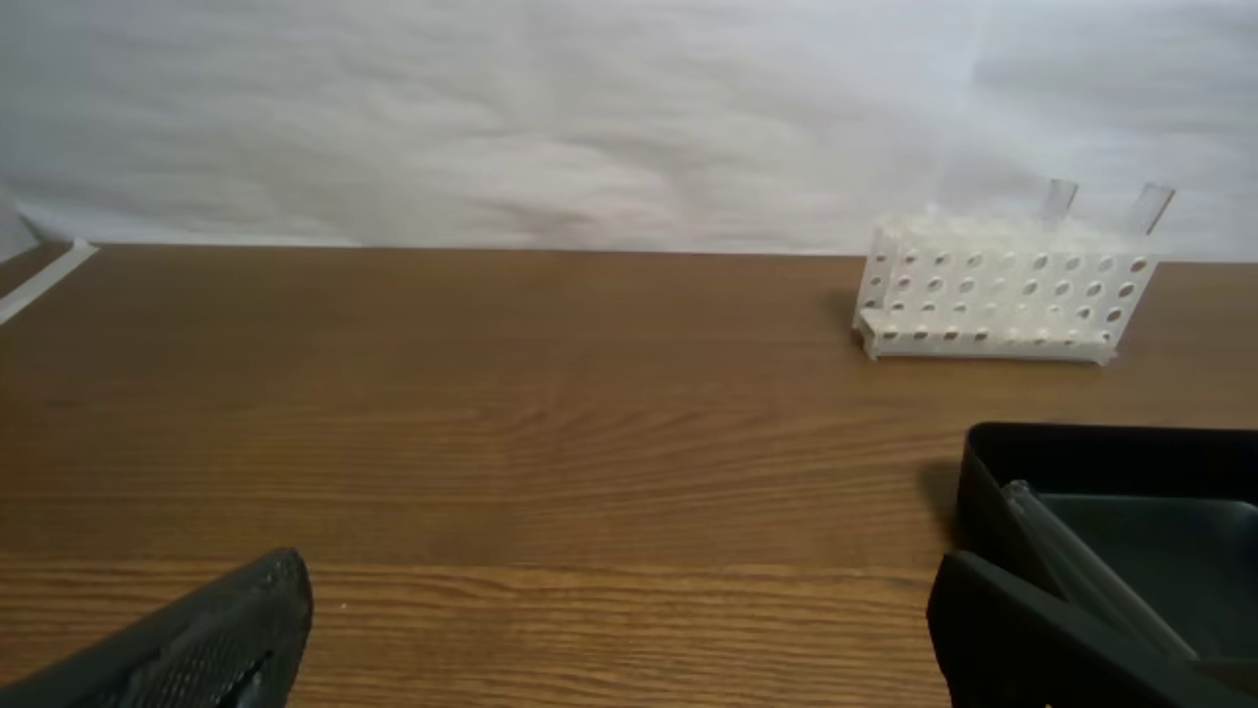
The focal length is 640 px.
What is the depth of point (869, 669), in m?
0.262
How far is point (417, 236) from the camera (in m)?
0.630
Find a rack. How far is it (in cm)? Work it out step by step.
Location: (1003, 297)
Edge pixels: (865, 267), (1152, 275)
Apparent size = √((1152 − 865)² + (275 − 267)²) = 287 px
True size ≈ 18.9 cm
Depth = focal length × true size ÷ apparent size = 640 × 18.9 ÷ 287 = 42.1 cm
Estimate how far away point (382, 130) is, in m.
0.575
